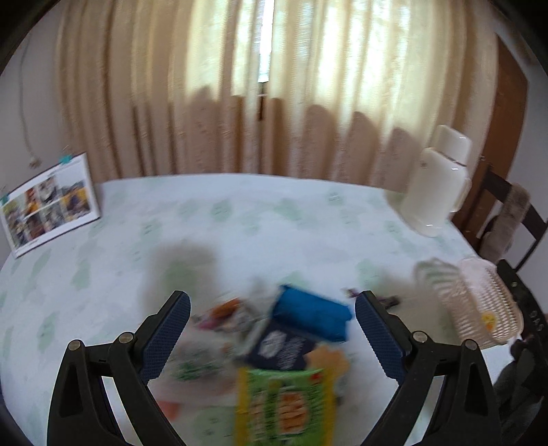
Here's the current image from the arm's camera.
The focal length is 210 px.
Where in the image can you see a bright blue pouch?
[312, 314]
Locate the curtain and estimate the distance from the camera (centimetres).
[239, 86], 63 cm
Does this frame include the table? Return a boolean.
True
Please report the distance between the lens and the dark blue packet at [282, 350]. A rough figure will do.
It's about 19 cm away.
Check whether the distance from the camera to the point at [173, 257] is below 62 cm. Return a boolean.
True
